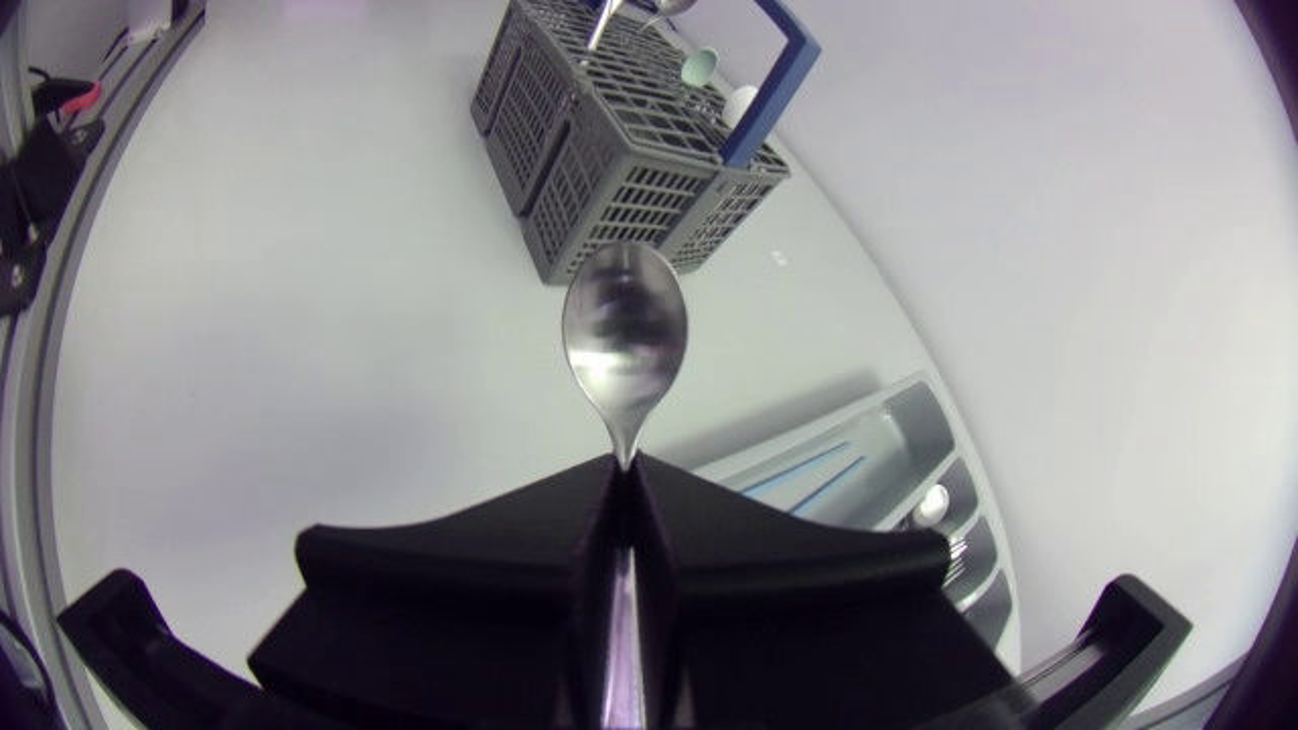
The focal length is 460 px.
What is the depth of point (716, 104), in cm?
30.5
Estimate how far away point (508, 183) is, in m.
0.312
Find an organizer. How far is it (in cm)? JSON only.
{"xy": [623, 165], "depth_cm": 21.5}
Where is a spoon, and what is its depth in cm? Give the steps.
Pixel: (623, 305)
Edge pixels: (568, 357), (682, 357)
Size in pixels = 682 - 568 = 114 px
Actual size: about 2.4 cm
Depth = focal length * actual size / size in pixels = 460 * 2.4 / 114 = 9.7 cm
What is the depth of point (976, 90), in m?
0.440
